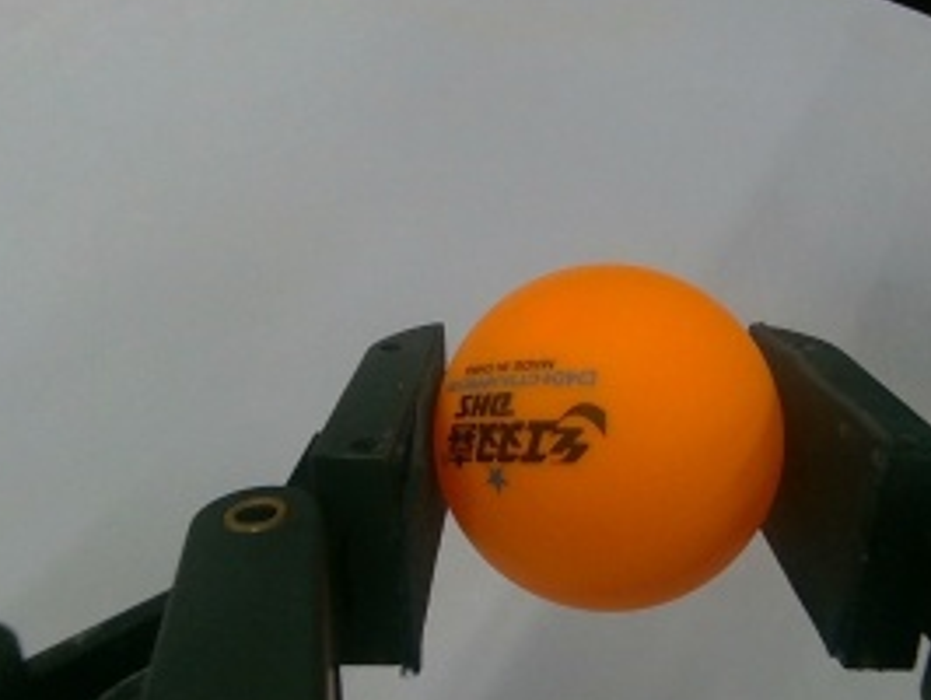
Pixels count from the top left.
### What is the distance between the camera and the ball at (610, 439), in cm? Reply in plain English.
Seen from the camera, the ball at (610, 439) lies at a depth of 8.2 centimetres.

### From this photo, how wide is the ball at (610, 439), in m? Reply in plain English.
Width-wise, the ball at (610, 439) comes in at 0.041 metres.

